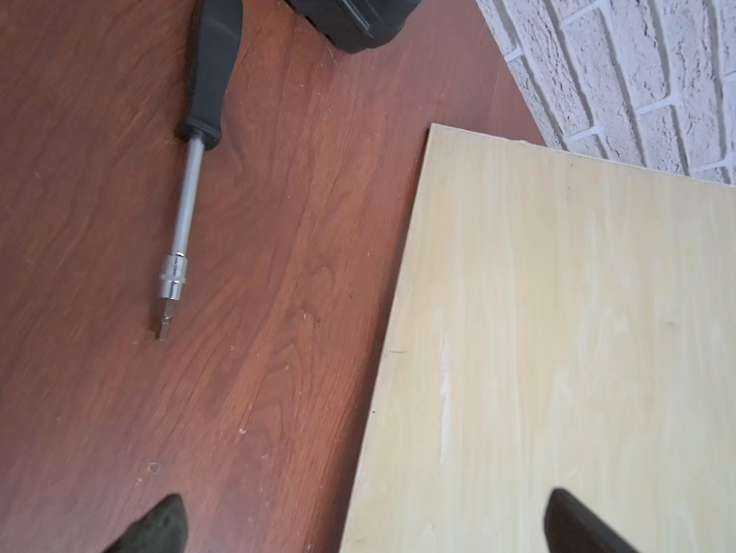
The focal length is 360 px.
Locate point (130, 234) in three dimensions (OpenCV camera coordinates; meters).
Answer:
(-0.112, -0.018, 0.173)

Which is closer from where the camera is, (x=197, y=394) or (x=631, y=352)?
(x=197, y=394)

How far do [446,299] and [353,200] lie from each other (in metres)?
0.101

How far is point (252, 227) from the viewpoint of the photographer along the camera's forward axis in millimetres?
217

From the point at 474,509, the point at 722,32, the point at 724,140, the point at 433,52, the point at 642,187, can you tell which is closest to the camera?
the point at 474,509

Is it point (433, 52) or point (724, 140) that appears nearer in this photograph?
point (433, 52)

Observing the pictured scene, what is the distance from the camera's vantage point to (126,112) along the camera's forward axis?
177mm

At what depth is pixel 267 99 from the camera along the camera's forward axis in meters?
0.233

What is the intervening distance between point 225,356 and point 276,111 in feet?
0.477

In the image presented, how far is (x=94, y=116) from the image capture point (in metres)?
0.168

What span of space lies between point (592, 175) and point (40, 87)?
37.5 cm

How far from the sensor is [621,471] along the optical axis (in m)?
0.229

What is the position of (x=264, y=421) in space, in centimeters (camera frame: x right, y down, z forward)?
(-6.0, 7.9, 21.0)

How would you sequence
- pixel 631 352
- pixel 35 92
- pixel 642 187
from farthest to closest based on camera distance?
pixel 642 187 → pixel 631 352 → pixel 35 92

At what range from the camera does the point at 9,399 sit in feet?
0.460

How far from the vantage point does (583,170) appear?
32.7 centimetres

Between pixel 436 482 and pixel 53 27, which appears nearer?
pixel 53 27

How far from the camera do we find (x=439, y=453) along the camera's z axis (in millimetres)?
240

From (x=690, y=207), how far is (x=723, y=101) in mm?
366

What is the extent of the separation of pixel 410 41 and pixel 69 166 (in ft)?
0.983

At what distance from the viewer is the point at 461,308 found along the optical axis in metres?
0.282

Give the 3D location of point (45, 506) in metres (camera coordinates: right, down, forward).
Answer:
(-0.130, 0.086, 0.144)

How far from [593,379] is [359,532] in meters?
0.186
